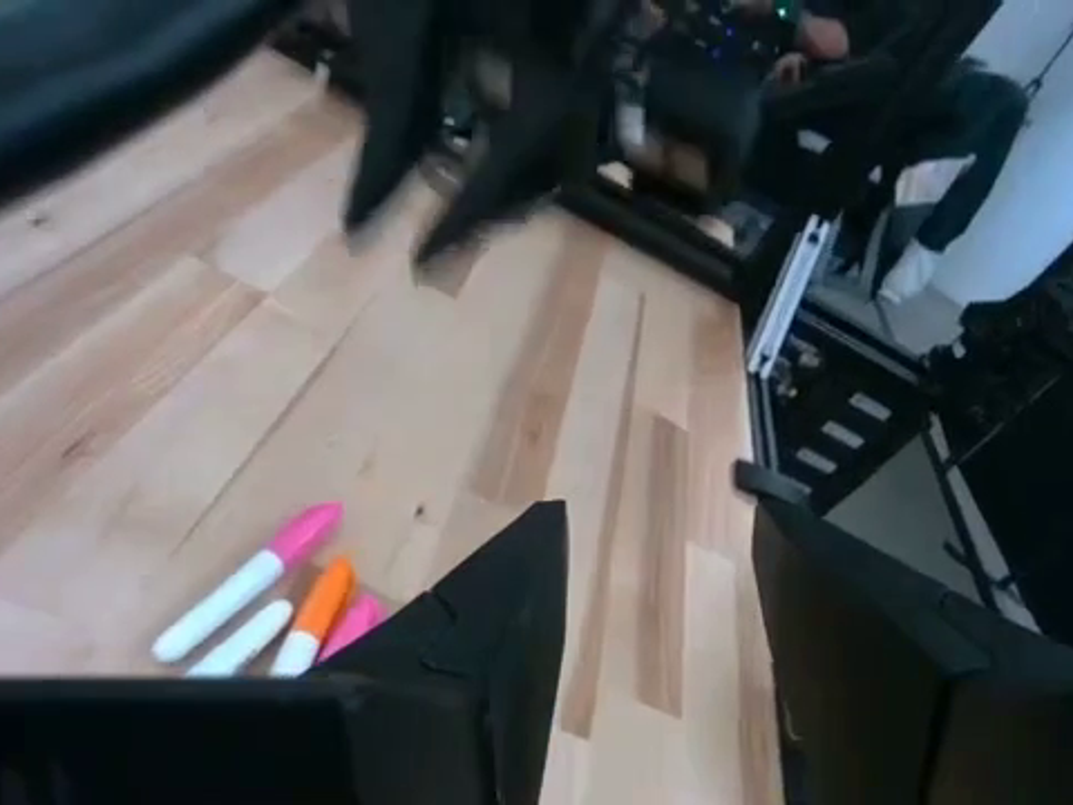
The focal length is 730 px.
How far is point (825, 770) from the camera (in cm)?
8.3
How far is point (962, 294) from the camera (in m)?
3.537
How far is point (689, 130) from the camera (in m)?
0.240
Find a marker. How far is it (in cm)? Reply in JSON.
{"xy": [300, 535], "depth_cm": 28.7}
